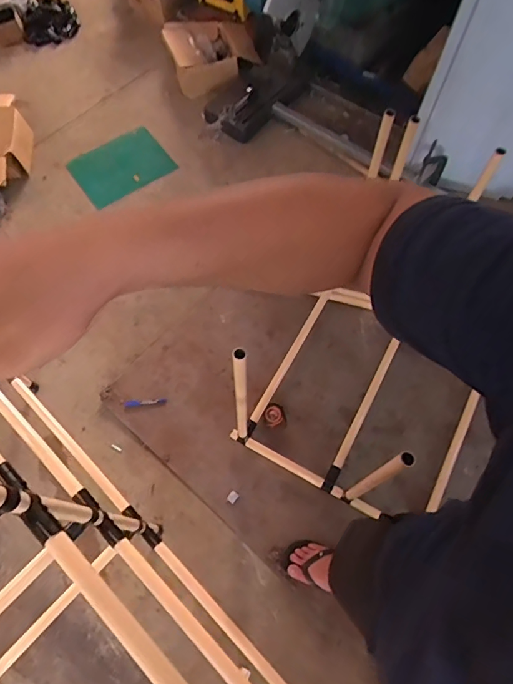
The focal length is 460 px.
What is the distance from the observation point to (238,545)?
4.485ft

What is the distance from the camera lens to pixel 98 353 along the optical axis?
1.630 m

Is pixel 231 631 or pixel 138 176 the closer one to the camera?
pixel 231 631

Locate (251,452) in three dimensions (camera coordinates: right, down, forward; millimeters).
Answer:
(-17, 349, 1444)

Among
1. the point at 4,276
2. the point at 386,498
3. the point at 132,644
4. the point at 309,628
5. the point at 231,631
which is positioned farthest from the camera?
the point at 386,498

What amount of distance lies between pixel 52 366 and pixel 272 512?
906 millimetres

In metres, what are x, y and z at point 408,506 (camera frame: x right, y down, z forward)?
(0.497, 0.537, 1.488)

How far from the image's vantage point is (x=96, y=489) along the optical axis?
4.101 feet

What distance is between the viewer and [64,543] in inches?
23.50

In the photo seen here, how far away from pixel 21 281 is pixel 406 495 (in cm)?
149.8

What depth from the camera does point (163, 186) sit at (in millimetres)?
2087

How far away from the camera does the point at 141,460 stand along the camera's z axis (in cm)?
146.1

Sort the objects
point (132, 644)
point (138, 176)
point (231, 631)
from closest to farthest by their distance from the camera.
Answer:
point (132, 644), point (231, 631), point (138, 176)

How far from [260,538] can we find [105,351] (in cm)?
82.6

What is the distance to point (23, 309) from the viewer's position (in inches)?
9.43

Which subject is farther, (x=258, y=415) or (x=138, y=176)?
(x=138, y=176)

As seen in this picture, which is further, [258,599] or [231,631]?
[258,599]

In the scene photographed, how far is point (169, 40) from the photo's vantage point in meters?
2.458

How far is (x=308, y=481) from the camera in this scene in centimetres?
141.9

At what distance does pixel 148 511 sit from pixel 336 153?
5.732ft

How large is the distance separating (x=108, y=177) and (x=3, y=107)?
0.663 metres

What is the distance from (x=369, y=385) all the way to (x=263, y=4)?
2.073 meters

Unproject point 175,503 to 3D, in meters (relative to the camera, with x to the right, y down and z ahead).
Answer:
(-0.251, 0.496, 1.401)
